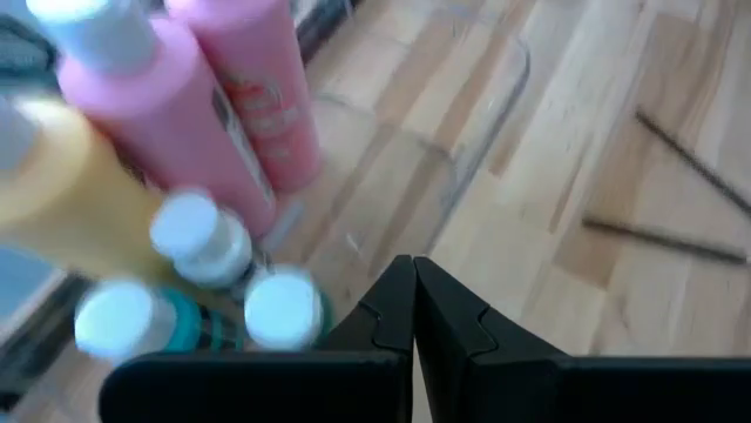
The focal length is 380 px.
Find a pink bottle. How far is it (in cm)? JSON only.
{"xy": [136, 78], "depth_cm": 13.0}
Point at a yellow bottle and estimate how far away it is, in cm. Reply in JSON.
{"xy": [79, 207], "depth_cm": 12.6}
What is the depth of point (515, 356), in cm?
5.6
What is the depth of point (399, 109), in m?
0.305
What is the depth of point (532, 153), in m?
0.289
